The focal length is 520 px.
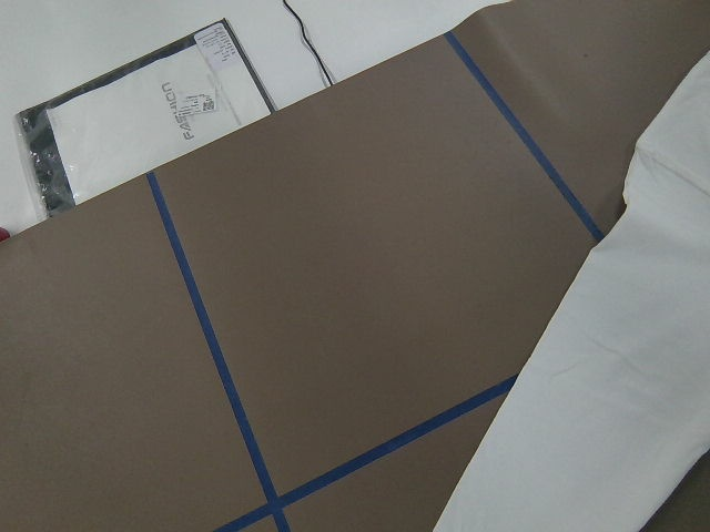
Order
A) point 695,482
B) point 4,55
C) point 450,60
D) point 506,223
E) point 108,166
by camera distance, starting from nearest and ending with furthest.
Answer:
point 695,482
point 506,223
point 450,60
point 108,166
point 4,55

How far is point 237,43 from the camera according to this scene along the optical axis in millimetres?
801

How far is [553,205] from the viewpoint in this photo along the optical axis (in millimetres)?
542

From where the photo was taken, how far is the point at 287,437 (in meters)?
0.490

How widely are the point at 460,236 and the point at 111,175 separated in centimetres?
51.2

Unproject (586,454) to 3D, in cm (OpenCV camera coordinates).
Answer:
(20.4, 16.5, 45.6)

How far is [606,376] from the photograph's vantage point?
0.478m

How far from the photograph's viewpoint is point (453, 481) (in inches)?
18.19

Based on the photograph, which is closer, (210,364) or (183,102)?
(210,364)

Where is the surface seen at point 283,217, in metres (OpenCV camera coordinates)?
(-0.080, -0.057, 0.572)

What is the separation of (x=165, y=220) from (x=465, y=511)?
0.434 m

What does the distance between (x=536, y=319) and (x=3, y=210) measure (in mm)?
734

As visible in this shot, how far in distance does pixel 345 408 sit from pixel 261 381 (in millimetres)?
88

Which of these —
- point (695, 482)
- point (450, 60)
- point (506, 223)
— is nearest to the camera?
point (695, 482)

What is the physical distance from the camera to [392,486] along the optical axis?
466mm

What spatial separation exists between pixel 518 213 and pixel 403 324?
0.559 feet

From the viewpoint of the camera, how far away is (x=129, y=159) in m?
0.747

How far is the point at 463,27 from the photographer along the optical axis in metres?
0.633

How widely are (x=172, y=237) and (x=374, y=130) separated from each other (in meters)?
0.260

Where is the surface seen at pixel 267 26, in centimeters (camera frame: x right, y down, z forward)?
(-13.7, -38.2, 80.9)

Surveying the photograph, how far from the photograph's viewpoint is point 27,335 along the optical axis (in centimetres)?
55.5

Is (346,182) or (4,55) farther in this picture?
(4,55)

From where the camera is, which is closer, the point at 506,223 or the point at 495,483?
the point at 495,483
